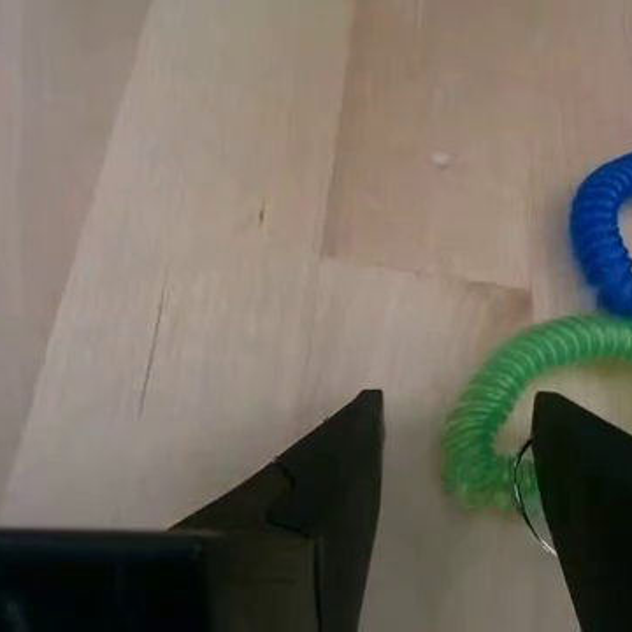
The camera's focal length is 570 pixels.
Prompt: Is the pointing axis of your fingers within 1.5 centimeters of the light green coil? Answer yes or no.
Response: no

